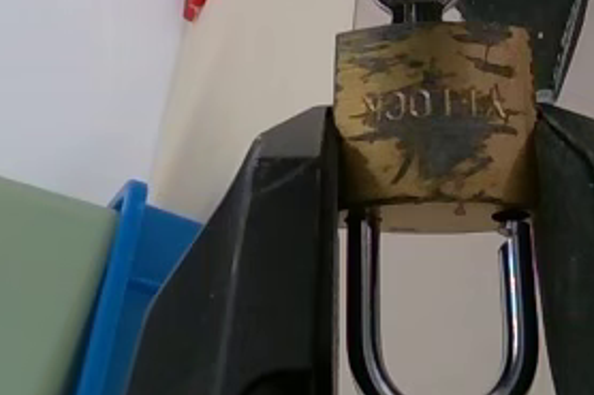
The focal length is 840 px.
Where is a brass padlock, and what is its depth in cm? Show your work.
Location: (436, 116)
Opposite edges: (338, 127), (533, 127)
Size in pixels = 533 − 338 = 195 px
Actual size ≈ 2.1 cm
Depth = focal length × actual size / size in pixels = 840 × 2.1 / 195 = 9.0 cm
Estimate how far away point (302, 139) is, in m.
0.088
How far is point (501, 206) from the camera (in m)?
0.088
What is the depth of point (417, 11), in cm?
10.1
